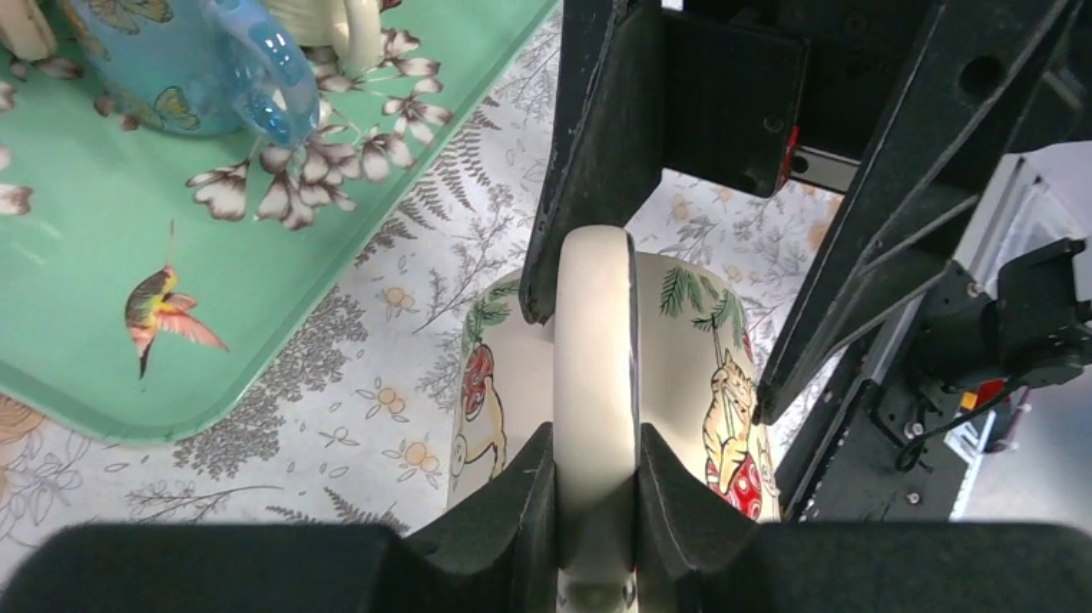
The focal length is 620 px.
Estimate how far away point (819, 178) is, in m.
0.19
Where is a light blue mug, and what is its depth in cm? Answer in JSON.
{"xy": [199, 63], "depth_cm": 28.7}
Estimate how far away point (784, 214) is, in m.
0.52
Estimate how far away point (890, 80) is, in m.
0.16
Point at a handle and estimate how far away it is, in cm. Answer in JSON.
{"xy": [596, 430], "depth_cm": 11.2}
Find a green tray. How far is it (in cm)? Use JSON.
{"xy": [115, 179], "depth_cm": 32.0}
